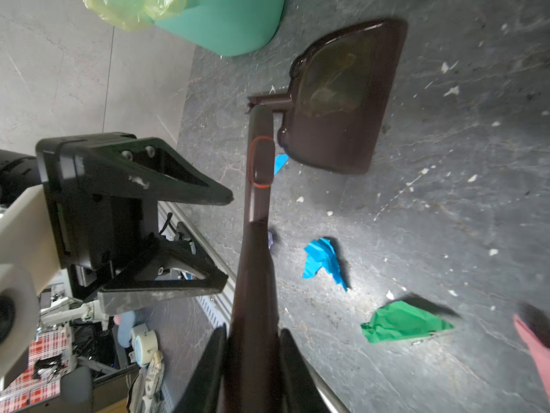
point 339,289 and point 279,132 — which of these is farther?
point 279,132

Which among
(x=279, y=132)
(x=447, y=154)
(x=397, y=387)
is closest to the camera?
(x=447, y=154)

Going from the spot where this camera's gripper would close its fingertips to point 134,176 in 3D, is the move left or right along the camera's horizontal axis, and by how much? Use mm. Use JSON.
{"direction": "left", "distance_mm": 62}

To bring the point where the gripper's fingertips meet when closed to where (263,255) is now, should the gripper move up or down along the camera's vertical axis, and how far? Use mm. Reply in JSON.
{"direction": "up", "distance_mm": 26}

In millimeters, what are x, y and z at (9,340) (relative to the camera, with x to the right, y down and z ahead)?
(-104, 49, 79)

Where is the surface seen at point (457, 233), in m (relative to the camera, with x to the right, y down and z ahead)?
(0.169, 0.023, 0.235)

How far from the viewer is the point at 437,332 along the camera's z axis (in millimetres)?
242

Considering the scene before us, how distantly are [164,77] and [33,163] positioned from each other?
62.4 cm

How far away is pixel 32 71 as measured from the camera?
18.40 inches

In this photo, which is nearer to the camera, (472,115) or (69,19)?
(472,115)

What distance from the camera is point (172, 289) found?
14.5 centimetres

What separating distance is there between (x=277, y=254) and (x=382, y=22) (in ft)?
1.038

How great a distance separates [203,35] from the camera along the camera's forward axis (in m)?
0.379

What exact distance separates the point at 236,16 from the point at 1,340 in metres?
0.419

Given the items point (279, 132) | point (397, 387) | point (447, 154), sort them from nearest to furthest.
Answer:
point (447, 154) < point (397, 387) < point (279, 132)

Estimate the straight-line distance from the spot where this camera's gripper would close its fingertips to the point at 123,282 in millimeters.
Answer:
103

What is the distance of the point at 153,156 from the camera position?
0.146 m

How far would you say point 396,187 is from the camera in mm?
270

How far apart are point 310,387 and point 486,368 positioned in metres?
0.246

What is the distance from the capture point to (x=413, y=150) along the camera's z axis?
0.260 meters

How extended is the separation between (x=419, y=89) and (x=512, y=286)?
187 mm

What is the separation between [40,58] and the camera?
46.8 centimetres

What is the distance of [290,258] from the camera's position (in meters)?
0.366

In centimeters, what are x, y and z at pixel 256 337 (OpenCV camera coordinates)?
(-0.7, 4.4, 8.2)

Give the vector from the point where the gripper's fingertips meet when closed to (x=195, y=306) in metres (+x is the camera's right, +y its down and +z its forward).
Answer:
(-0.191, 0.183, 0.465)

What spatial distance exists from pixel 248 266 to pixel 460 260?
0.714 feet

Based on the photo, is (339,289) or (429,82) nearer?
(429,82)
